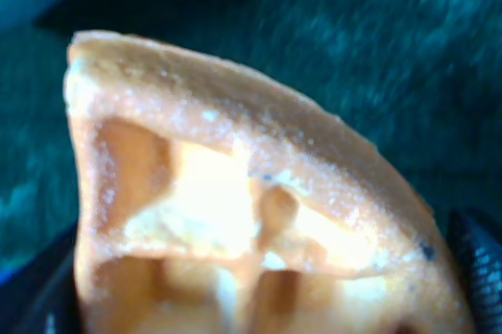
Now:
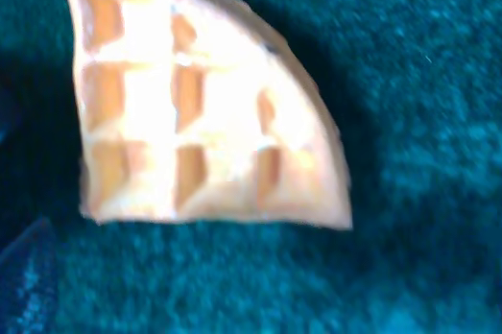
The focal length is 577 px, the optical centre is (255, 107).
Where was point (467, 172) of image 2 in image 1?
out of view
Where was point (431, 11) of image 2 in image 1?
out of view
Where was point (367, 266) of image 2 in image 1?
[417, 83]
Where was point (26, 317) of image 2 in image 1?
on the gripper
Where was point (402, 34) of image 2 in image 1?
out of view
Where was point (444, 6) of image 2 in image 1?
out of view
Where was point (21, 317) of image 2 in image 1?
on the gripper
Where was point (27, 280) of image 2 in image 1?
on the gripper
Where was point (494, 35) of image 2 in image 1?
out of view
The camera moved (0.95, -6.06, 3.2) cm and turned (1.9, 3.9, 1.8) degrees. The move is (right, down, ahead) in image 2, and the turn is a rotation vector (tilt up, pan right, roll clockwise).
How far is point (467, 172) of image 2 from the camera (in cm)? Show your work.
Same point in image 1: out of view, so can't triangulate
Depth by eye: about 20.0 cm
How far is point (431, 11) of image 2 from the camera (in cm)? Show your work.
Same point in image 1: out of view, so can't triangulate
Depth by eye: about 18.5 cm
